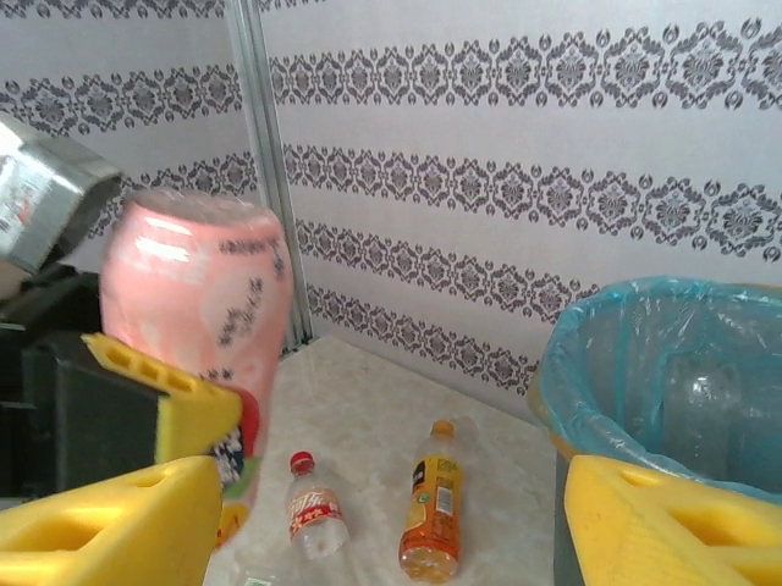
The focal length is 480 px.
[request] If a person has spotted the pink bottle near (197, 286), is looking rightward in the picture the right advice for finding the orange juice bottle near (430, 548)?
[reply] yes
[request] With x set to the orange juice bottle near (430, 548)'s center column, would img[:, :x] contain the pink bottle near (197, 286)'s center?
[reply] yes
